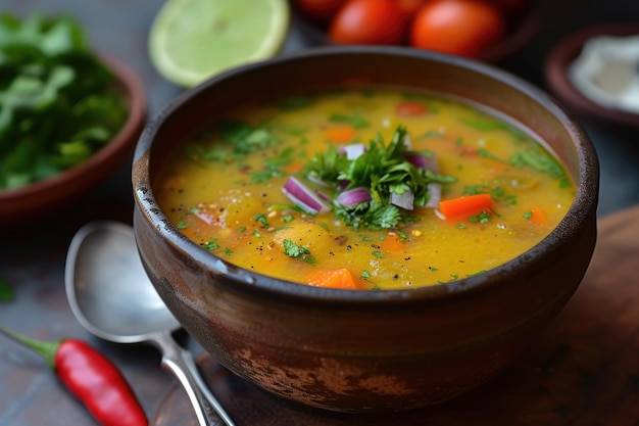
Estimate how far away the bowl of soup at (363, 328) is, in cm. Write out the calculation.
Endpoints: (135, 229), (595, 229)
Actual span: about 14.4 cm
Span in pixels = 595 - 135 = 460 px
Focal length: about 1160 px
Distance = focal length * actual span / span in pixels = 1160 * 14.4 / 460 = 36.3 cm
